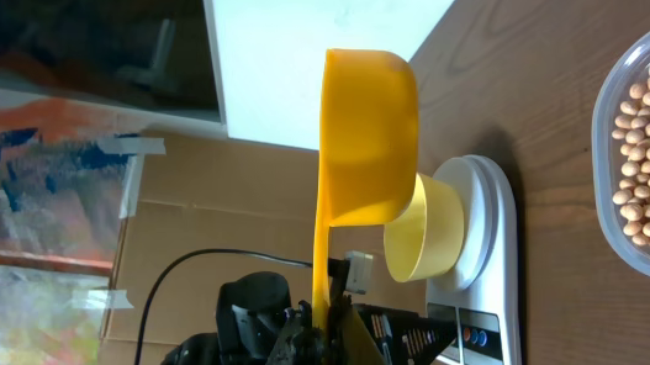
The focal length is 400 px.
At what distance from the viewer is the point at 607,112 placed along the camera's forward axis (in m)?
0.205

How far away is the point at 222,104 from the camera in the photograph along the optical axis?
101.7 centimetres

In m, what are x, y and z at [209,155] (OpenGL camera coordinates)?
(-0.348, 0.079, -1.190)

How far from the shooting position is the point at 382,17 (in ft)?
2.078

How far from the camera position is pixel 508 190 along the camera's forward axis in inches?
14.67

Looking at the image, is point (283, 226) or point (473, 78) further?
point (283, 226)

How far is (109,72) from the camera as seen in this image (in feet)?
3.889

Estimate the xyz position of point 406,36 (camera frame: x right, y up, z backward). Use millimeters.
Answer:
(134, 242, -672)

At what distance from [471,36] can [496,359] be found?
0.380m

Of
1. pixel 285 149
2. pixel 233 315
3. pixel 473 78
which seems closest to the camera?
pixel 233 315

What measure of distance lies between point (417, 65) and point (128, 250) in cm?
90.3

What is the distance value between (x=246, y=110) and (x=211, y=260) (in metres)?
0.436

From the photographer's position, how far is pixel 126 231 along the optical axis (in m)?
1.106

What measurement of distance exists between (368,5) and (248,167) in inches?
27.50

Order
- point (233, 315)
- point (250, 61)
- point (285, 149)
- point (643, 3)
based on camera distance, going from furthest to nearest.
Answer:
1. point (285, 149)
2. point (250, 61)
3. point (233, 315)
4. point (643, 3)

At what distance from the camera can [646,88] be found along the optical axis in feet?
0.645

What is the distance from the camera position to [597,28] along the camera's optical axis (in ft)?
1.030

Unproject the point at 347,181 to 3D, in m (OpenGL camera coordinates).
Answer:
(0.005, 0.000, -0.095)

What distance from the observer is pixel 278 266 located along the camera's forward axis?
1.155 metres

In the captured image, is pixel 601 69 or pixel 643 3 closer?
pixel 643 3

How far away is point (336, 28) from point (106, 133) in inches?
32.43

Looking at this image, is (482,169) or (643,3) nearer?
(643,3)

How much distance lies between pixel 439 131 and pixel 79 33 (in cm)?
115.7
